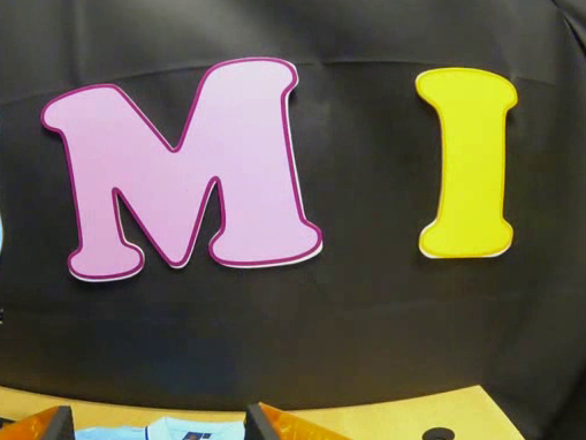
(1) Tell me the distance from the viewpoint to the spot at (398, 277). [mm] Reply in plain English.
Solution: The spot at (398, 277) sits about 513 mm away.
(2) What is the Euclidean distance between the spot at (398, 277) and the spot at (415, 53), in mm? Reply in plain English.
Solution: It's about 349 mm.
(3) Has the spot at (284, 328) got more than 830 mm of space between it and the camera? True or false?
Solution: False.
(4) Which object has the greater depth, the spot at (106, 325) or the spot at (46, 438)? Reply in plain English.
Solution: The spot at (106, 325) is the more distant one.
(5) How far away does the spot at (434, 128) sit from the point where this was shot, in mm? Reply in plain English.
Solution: The camera is 473 mm from the spot at (434, 128).
